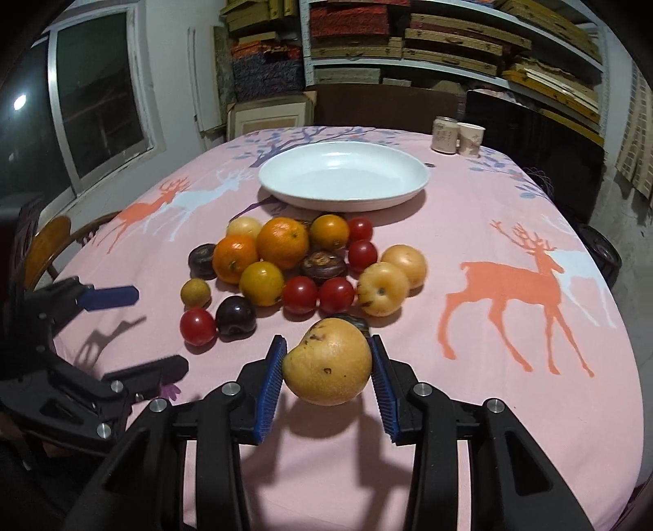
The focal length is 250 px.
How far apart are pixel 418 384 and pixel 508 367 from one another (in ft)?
0.448

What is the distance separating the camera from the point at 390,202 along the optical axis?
276 mm

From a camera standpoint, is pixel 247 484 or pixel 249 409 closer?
pixel 249 409

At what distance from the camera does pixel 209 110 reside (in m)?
1.280

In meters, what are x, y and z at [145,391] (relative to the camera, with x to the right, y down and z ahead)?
(-0.092, 0.056, 0.092)

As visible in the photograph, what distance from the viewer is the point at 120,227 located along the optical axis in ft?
1.060

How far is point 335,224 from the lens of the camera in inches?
9.03

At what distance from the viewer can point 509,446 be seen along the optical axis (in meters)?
0.045

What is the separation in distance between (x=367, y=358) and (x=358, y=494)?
0.087 meters

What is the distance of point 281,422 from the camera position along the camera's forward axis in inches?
5.40

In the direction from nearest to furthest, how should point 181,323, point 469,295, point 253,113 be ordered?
point 181,323, point 469,295, point 253,113

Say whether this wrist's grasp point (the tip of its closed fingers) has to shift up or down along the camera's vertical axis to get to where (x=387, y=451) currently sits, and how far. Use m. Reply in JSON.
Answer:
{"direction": "down", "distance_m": 0.065}

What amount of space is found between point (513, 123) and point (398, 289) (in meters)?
1.392

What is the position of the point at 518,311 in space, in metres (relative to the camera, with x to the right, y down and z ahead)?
(0.178, 0.031, 0.184)

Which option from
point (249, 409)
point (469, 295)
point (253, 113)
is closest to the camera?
point (249, 409)

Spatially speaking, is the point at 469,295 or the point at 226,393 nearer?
the point at 226,393

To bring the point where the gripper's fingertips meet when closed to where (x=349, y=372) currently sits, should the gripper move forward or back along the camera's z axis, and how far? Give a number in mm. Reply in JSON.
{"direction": "back", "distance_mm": 35}

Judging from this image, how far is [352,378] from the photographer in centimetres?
9.5

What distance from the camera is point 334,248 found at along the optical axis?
0.230 meters

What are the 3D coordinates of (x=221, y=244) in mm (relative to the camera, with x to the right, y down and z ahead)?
(-96, -30, 210)

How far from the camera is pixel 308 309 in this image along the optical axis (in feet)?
0.622

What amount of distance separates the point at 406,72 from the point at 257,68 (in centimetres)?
99.2

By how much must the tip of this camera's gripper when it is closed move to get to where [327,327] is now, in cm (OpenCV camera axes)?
(-0.1, -1.6, -2.4)

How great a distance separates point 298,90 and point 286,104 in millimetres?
163

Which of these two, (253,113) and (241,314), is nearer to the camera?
(241,314)

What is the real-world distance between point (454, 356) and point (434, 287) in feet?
0.234

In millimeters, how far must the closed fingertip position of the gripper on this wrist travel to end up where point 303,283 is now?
74
